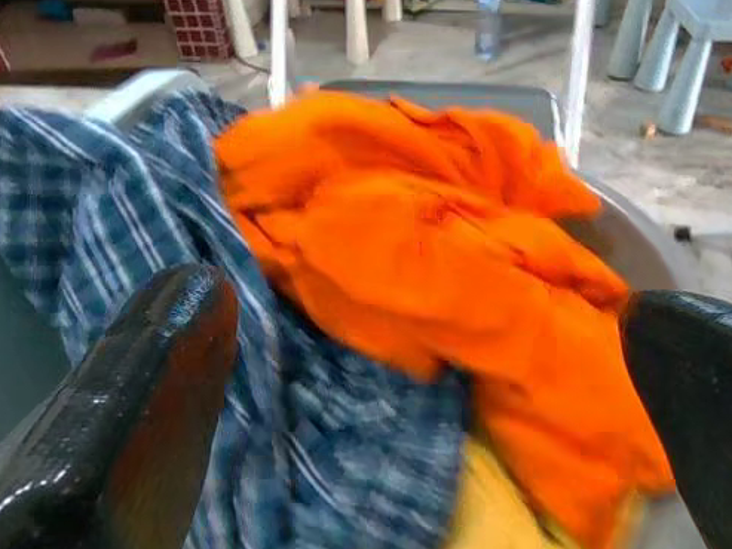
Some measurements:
Of the pair the point at (x=429, y=150) and the point at (x=343, y=478), the one farther out is the point at (x=429, y=150).
Of the point at (x=701, y=209) and the point at (x=331, y=125), the more remote from the camera is the point at (x=701, y=209).
When the point at (x=703, y=166) and the point at (x=683, y=411) are compared by camera distance, the farther is the point at (x=703, y=166).
The camera's distance to the point at (x=103, y=364) comes out to 6.9 cm.
